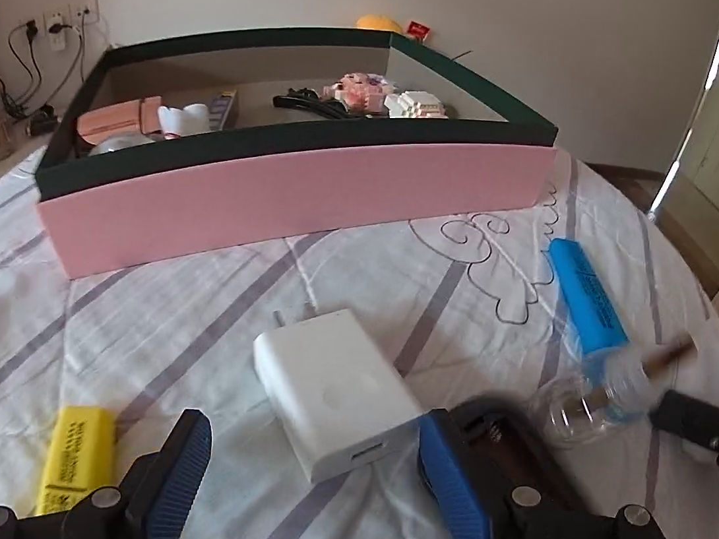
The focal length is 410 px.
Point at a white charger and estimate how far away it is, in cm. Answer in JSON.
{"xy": [345, 408], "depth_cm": 11.7}
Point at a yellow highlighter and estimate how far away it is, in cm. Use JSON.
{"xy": [84, 431], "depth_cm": 11.4}
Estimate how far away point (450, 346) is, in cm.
16.0
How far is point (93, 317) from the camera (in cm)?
15.8
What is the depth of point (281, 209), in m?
0.185
